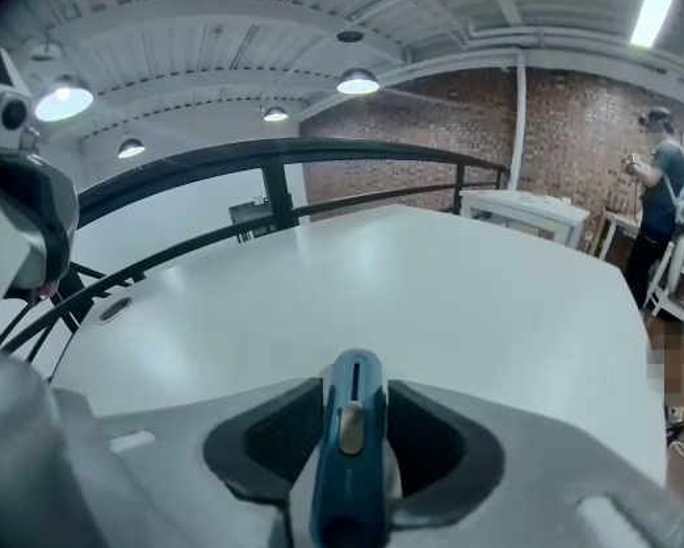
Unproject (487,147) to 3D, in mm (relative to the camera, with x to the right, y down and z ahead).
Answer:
(1885, -1686, 1972)

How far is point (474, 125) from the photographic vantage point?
1951mm

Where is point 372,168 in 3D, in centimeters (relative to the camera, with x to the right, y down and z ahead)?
(54.6, -198.0, 345.8)

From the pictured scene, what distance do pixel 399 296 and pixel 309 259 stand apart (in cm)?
14.9

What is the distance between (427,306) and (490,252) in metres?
0.18

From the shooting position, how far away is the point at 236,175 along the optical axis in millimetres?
3977

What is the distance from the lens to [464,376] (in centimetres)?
10.9

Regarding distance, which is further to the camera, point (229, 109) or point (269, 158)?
point (229, 109)

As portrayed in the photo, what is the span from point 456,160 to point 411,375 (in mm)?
1493

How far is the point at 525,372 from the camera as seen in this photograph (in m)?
0.10

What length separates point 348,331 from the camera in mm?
161

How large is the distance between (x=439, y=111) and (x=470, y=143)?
0.67 m

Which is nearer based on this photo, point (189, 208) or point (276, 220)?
point (276, 220)

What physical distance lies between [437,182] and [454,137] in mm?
707

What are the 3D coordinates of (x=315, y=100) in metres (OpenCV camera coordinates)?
(-0.658, -3.948, 3.706)

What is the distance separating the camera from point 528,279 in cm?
18.9

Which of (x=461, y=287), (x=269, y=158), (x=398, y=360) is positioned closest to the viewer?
(x=398, y=360)

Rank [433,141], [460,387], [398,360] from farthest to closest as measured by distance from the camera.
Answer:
[433,141]
[398,360]
[460,387]

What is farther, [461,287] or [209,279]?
[209,279]

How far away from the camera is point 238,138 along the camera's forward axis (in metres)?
3.64

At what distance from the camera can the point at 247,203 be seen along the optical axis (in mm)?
4397

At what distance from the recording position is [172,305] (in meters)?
0.21

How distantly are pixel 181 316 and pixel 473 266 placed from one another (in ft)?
1.20
